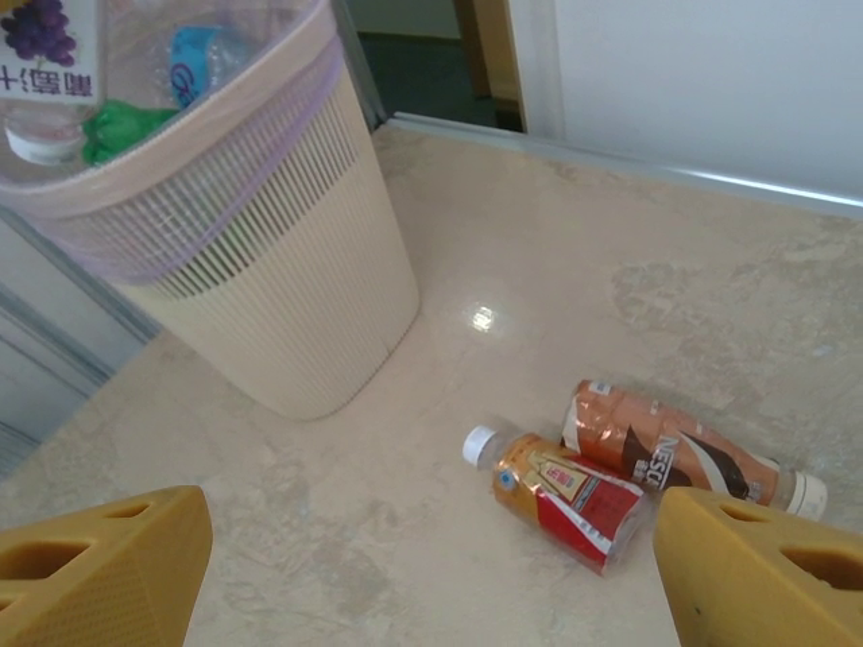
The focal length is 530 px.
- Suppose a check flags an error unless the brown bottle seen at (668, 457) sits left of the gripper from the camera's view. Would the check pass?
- No.
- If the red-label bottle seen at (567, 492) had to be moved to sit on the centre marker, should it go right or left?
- Left.
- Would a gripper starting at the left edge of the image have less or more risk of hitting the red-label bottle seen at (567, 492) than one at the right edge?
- Less.
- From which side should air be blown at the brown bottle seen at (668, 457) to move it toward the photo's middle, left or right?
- Right.
